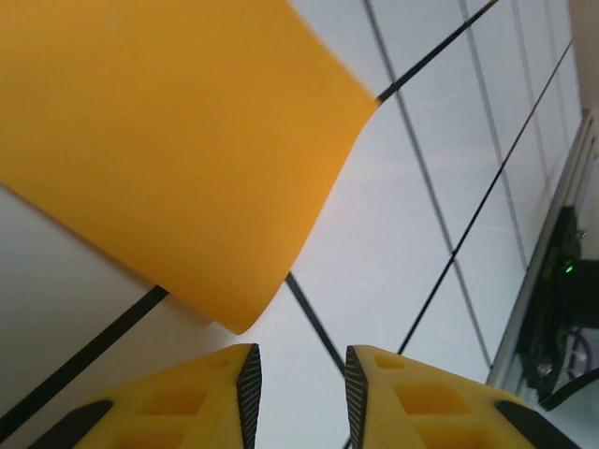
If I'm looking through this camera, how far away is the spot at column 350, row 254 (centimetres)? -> 14.6
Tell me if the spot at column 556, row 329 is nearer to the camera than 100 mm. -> no
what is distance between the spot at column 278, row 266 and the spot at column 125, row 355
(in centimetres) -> 5.0
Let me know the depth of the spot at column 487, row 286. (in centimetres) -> 24.4
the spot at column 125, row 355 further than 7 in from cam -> no
